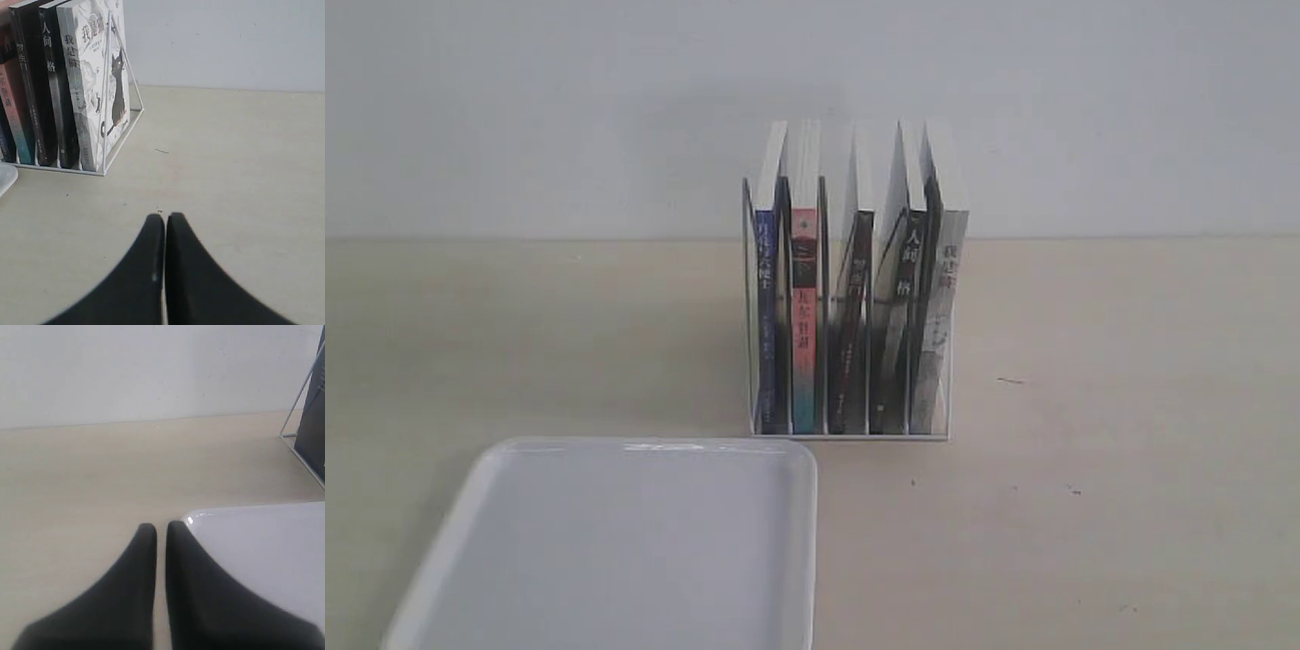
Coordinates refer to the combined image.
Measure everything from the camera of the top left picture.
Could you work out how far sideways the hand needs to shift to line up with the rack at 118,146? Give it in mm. left: 69
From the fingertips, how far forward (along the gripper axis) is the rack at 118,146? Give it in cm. 37.5
